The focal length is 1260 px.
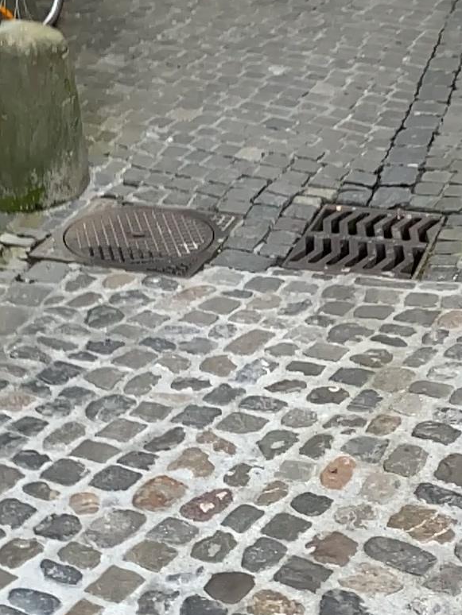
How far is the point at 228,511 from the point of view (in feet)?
8.36

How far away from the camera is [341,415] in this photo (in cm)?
290

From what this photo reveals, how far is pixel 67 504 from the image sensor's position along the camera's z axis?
8.46 feet

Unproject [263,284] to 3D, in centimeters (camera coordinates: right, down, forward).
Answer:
(9, -6, 364)

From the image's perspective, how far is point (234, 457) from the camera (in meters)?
2.74

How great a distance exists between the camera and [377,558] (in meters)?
2.39

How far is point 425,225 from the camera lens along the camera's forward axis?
397 cm

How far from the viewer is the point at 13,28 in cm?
413

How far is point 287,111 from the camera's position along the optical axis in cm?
484

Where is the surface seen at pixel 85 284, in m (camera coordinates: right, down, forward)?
(-0.42, -0.07, 3.63)

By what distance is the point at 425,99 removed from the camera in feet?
16.2
